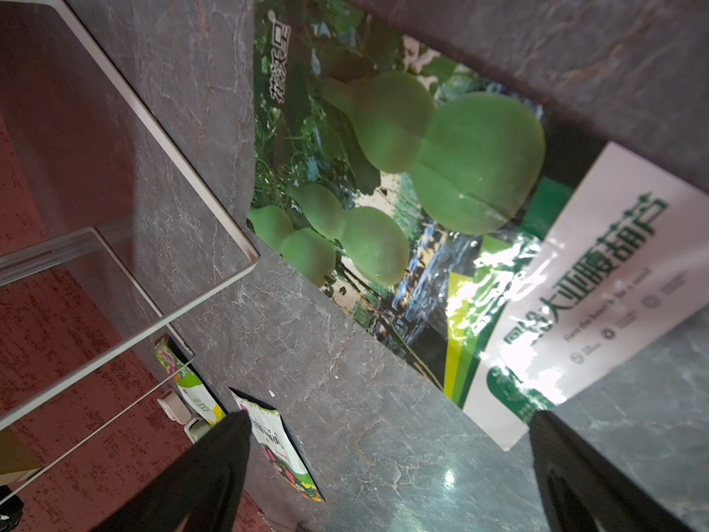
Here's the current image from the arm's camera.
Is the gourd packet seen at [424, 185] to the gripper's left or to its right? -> right
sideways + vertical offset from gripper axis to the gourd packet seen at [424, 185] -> 1.3 cm right and 6.2 cm up
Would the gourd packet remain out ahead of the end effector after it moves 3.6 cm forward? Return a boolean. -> true
